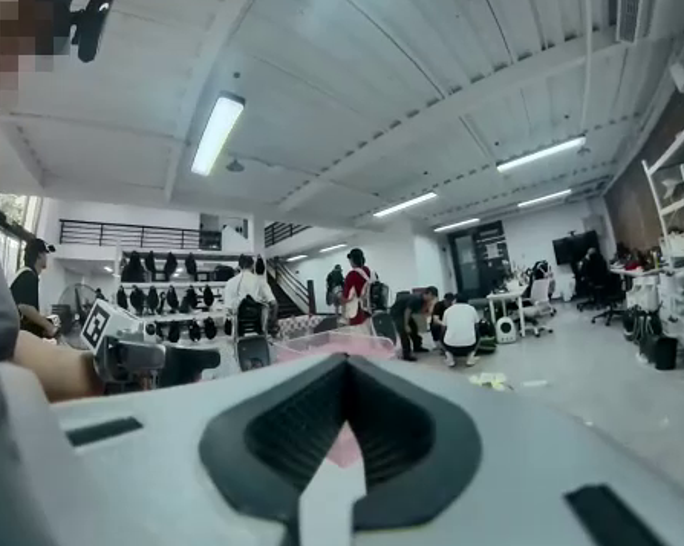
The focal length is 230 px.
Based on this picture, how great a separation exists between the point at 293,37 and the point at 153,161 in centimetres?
226.7

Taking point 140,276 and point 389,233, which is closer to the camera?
point 140,276

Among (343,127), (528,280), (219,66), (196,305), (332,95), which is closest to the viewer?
(219,66)

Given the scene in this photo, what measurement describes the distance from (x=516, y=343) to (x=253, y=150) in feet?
14.823

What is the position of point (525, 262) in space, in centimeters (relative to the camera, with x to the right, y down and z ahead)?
(426.2, -14.8, 452.3)

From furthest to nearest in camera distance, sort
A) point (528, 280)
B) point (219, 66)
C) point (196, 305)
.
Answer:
point (528, 280), point (196, 305), point (219, 66)

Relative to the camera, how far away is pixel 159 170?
7.869ft

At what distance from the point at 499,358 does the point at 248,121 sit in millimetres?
4070

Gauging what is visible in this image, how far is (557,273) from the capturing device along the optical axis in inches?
172.37

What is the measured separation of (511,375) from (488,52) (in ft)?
10.273

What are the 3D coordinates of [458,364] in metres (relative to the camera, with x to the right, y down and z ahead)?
(1.526, 1.255, 2.826)

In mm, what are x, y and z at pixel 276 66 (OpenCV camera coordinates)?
(-514, -1524, 1306)

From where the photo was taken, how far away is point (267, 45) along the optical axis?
3.635ft

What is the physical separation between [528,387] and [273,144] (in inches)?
144.91

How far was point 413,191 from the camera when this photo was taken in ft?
13.249

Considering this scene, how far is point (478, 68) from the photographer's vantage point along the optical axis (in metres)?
1.312

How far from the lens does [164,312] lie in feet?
8.023

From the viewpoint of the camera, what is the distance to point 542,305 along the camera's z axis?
2993 millimetres

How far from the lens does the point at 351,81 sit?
153.1cm

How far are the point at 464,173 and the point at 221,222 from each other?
8.808m

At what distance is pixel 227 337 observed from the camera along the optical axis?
2.844 m

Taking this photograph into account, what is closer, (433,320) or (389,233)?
(433,320)

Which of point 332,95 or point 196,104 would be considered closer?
point 196,104
